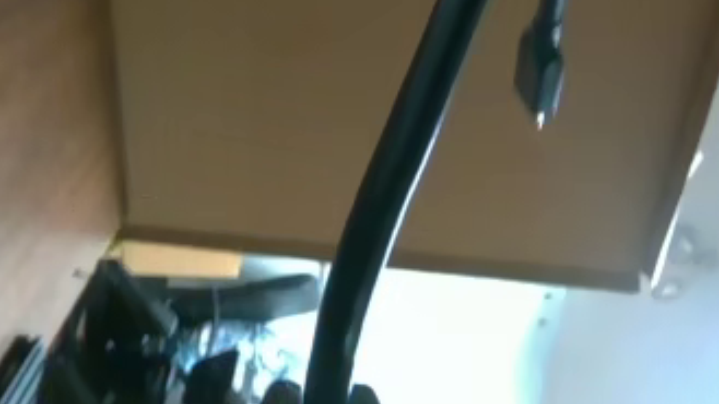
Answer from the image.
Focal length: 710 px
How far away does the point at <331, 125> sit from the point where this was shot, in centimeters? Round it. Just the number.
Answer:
98
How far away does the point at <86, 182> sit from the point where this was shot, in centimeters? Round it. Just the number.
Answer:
88
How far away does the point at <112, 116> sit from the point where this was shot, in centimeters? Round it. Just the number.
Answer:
95
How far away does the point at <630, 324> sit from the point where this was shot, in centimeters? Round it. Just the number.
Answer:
341
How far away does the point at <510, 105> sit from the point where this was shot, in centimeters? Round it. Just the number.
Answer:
96
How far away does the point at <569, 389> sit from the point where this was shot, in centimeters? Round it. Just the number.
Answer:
360
